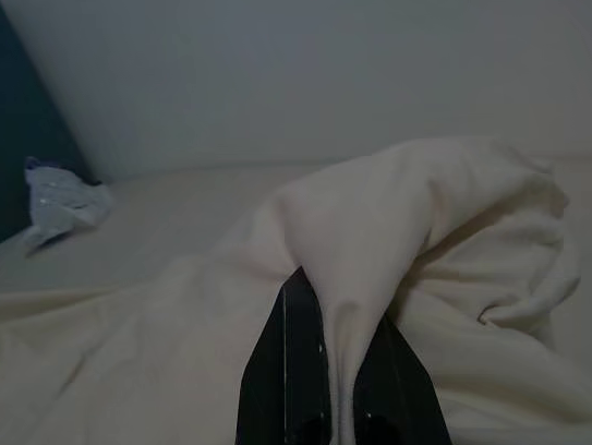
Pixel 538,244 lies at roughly 13.5 centimetres from the camera.
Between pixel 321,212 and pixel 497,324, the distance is 5.1 centimetres.
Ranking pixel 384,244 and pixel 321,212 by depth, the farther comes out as pixel 321,212.
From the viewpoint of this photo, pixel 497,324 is 10.9 centimetres away.
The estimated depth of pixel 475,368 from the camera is 9.8 centimetres.
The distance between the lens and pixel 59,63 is 95.9 centimetres.
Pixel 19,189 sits 91.7 centimetres from the camera.
